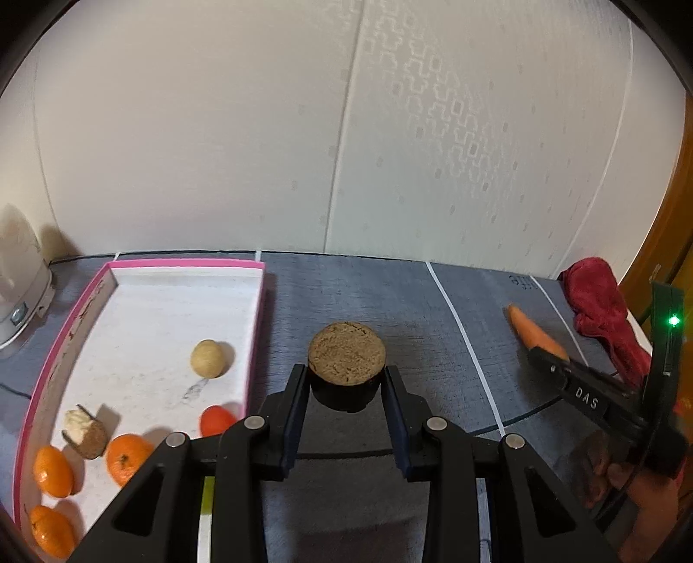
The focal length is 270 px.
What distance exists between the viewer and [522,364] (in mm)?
219

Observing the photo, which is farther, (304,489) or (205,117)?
(205,117)

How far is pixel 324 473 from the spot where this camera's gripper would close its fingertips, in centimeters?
7.0

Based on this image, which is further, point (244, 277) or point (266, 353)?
point (244, 277)

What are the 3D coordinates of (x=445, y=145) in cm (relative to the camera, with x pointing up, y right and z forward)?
(15.4, 9.9, 21.4)

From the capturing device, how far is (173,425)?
13.7 cm

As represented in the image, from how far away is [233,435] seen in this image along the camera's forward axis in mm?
68

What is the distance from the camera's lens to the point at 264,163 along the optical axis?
0.702ft

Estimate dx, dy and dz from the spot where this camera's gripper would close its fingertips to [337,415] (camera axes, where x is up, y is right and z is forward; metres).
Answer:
(-0.041, -0.004, 0.037)

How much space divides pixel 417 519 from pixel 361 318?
0.17m

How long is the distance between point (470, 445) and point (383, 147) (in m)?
0.24

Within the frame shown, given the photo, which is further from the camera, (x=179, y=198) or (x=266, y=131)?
(x=179, y=198)

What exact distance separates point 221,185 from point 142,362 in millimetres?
177

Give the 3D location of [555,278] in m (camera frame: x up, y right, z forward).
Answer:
(0.043, 0.383, 0.367)

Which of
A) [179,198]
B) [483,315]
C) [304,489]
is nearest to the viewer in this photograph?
[304,489]

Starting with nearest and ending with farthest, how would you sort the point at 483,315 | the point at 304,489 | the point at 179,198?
the point at 304,489, the point at 179,198, the point at 483,315

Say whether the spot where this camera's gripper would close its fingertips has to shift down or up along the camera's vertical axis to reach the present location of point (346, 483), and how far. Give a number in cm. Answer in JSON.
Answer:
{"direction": "down", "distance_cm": 7.5}

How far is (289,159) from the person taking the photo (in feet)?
0.71

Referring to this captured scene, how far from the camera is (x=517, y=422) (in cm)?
17.3

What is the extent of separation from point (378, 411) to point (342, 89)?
0.848 feet

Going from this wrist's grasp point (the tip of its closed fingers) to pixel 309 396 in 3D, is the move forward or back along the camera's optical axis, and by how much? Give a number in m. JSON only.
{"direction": "forward", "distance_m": 0.042}

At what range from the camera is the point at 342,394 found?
10.7 centimetres

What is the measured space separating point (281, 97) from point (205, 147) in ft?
0.28

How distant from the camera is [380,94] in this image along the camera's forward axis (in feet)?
0.58

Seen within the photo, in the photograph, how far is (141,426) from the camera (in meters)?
0.13

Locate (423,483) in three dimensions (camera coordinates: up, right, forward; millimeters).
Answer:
(-117, 51, 137)

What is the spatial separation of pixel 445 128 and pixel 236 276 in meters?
0.24
